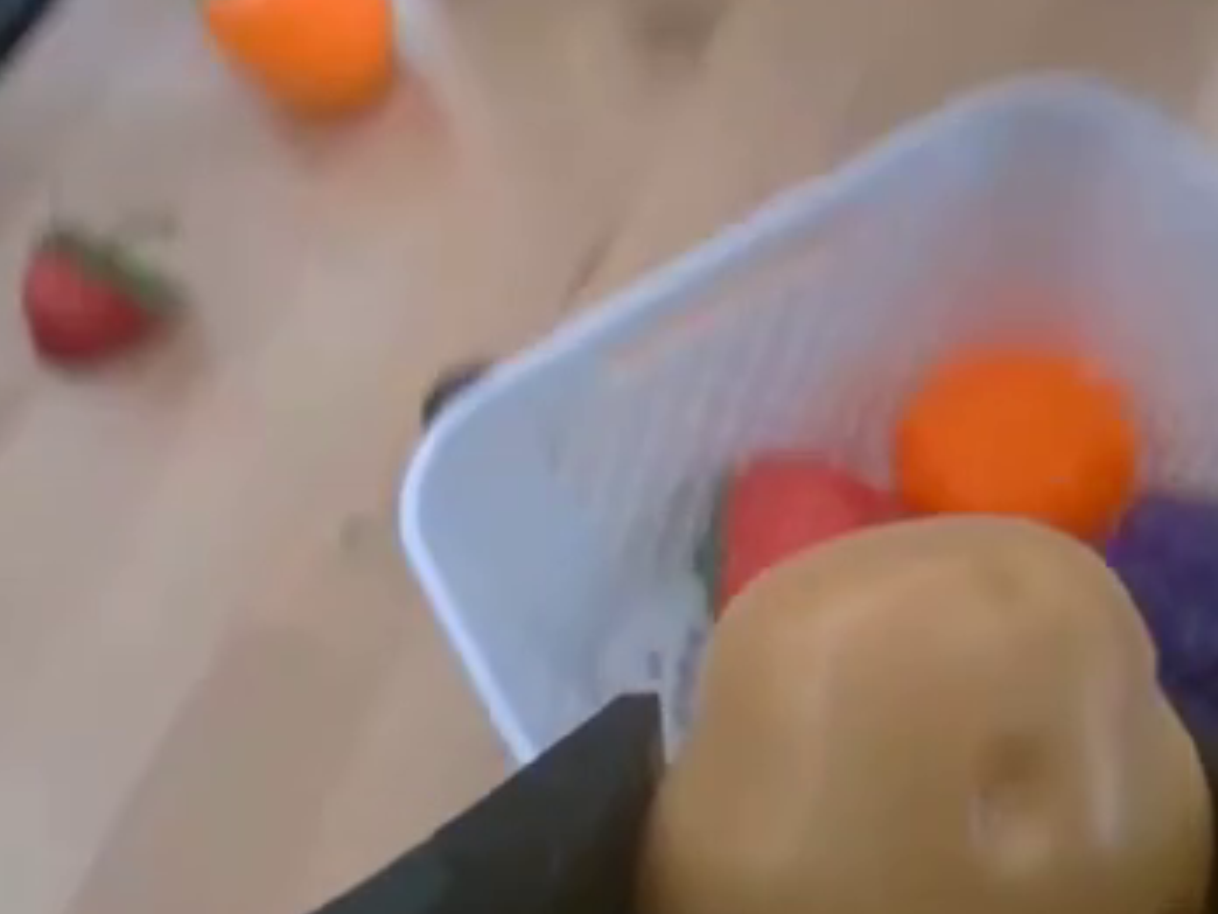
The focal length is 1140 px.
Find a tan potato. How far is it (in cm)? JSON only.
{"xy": [929, 859], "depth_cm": 7.5}
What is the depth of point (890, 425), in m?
0.249
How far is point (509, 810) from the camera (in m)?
0.077
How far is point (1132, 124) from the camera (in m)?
0.200
